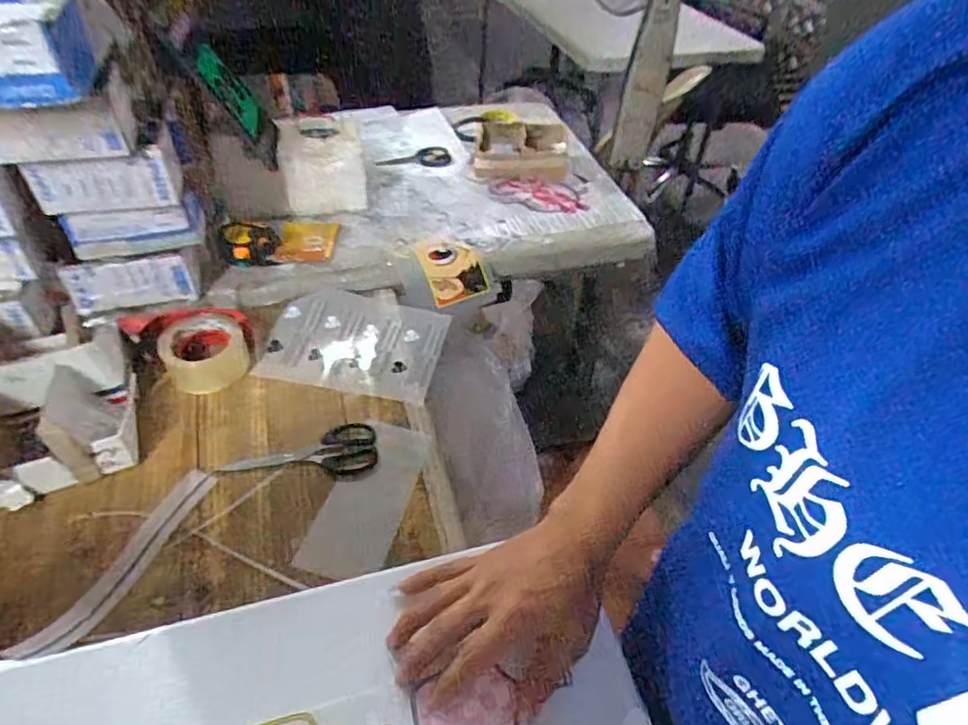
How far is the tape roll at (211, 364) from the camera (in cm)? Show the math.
Edges: (166, 371), (246, 332)
Physical size ≈ 11.6 cm
Size in pixels = sqrt((246 - 166)^2 + (371 - 332)^2) = 89 px
Focal length ≈ 590 px
Distance from the camera = focal length * physical size / size in pixels = 590 * 11.6 / 89 = 76.9 cm
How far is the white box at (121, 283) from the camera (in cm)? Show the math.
Edges: (66, 292), (201, 272)
Physical size ≈ 18.5 cm
Size in pixels = sqrt((201 - 66)^2 + (292 - 272)^2) = 136 px
Distance from the camera = focal length * physical size / size in pixels = 590 * 18.5 / 136 = 80.3 cm
